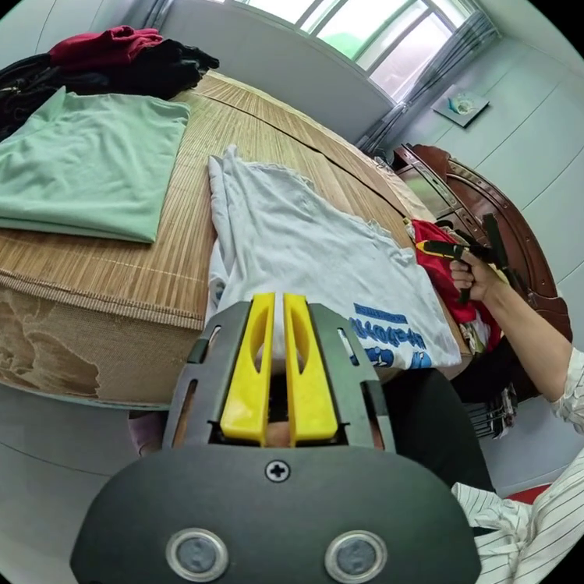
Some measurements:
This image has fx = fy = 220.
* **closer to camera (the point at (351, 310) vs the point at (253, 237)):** The point at (253, 237)
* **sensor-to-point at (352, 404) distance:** 6.8 cm
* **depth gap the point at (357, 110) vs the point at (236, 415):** 202.5 cm
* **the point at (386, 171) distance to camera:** 190.4 cm
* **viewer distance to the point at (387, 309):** 41.6 cm
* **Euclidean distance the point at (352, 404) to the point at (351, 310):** 28.5 cm
